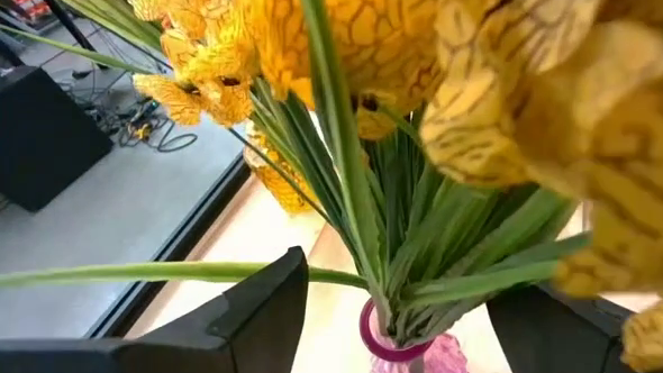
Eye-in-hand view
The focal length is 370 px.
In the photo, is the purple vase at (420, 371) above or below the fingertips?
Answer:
below
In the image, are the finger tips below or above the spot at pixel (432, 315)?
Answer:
above
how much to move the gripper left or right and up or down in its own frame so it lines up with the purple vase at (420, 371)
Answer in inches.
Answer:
right: 0.8 inches and down: 3.8 inches
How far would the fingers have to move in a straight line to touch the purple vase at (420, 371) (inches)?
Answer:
4.4 inches
